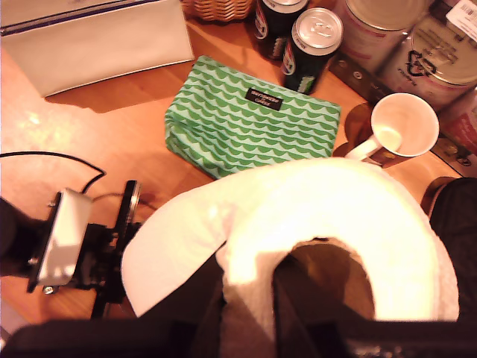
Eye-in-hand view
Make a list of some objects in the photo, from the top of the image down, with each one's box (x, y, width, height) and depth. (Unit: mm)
metal food can: [255, 0, 53, 60]; 425 mm
metal food can: [334, 0, 94, 73]; 400 mm
beige box: [1, 0, 193, 96]; 420 mm
metal food can: [282, 8, 61, 86]; 397 mm
metal food can: [381, 16, 96, 95]; 388 mm
green patterned pouch: [165, 56, 176, 122]; 464 mm
metal food can: [438, 89, 39, 66]; 426 mm
white mug: [346, 93, 93, 73]; 460 mm
black fabric object: [430, 178, 47, 143]; 424 mm

